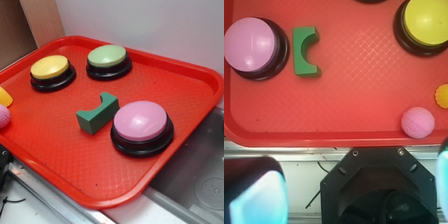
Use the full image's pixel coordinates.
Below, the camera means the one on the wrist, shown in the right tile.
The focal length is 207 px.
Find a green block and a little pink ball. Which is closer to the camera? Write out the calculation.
Green block: at (305, 52), depth ≈ 27.3 cm
Little pink ball: at (418, 123), depth ≈ 24.7 cm
Comparison: 24.7 < 27.3
Closer: little pink ball
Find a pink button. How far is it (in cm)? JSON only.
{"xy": [249, 45], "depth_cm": 25.1}
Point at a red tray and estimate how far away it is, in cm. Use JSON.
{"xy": [360, 124], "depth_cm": 28.3}
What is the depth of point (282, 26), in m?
0.290
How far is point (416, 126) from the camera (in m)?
0.247
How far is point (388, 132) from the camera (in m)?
0.281
